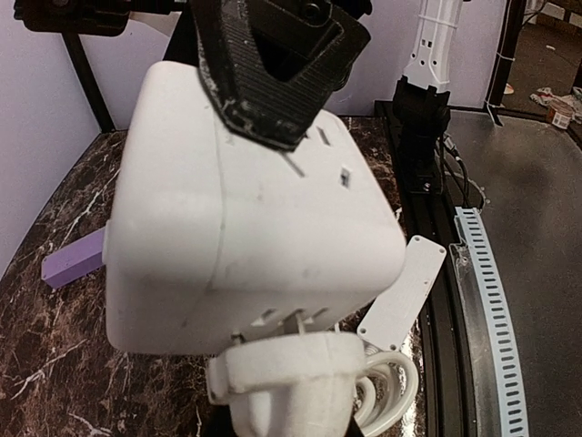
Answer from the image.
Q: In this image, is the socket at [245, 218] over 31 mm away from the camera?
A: Yes.
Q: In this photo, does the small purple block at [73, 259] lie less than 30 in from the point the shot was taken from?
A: Yes.
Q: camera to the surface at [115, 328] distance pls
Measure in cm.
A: It's roughly 5.8 cm from the lens.
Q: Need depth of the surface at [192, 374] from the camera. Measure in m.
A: The camera is 0.312 m from the surface at [192, 374].
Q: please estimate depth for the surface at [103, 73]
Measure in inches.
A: Depth: 26.5 in.
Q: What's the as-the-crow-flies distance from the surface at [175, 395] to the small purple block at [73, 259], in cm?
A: approx 26.2 cm
